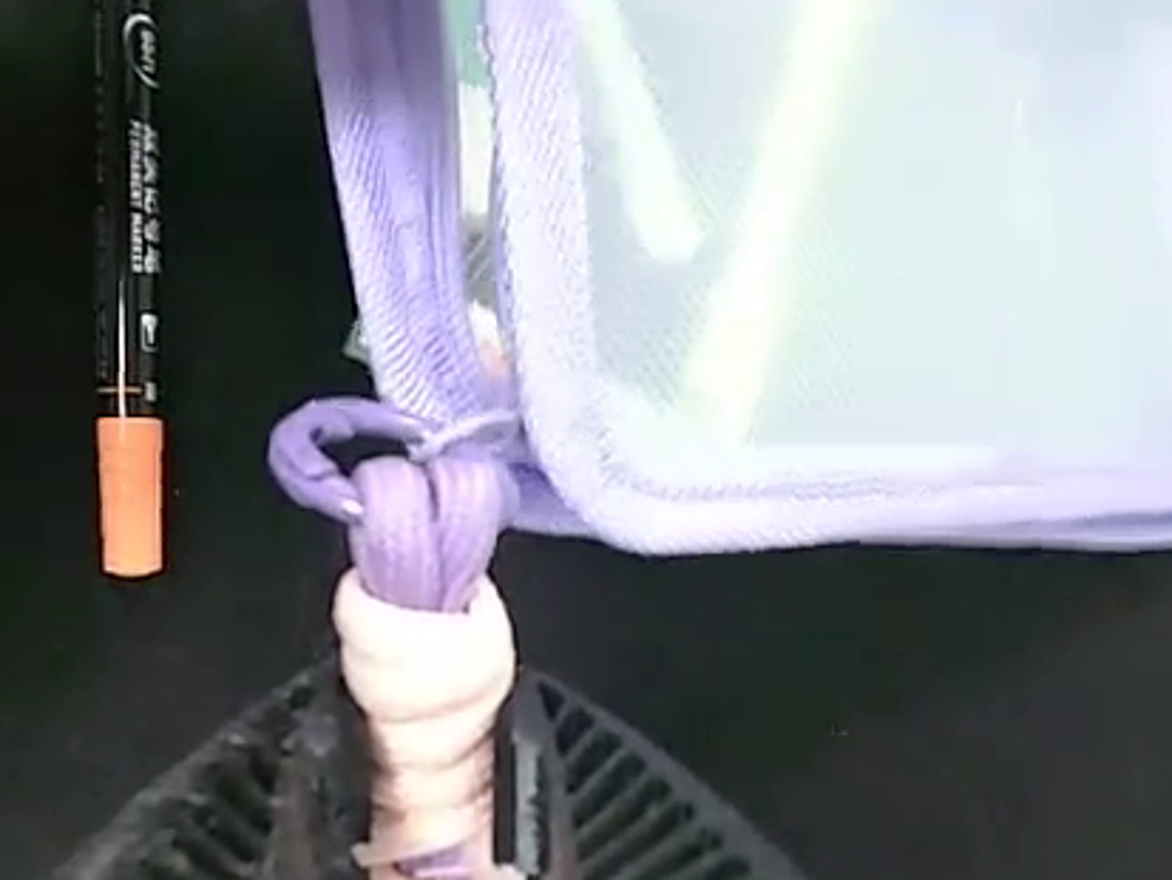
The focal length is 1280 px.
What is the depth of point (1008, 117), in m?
0.256
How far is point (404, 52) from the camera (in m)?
0.145
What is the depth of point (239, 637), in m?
0.225
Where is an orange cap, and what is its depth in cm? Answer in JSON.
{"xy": [129, 441], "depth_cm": 21.0}
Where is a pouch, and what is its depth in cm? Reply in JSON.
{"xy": [943, 171], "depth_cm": 25.0}
